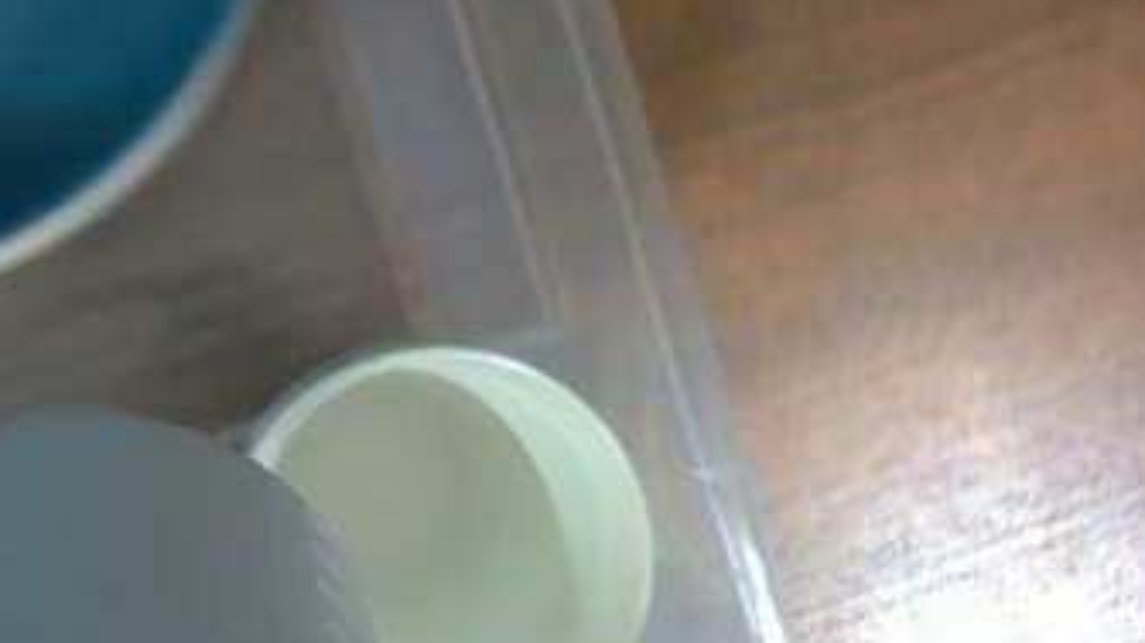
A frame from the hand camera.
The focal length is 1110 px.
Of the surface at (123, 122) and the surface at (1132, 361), the surface at (123, 122) is higher.
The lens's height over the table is 0.307 metres.
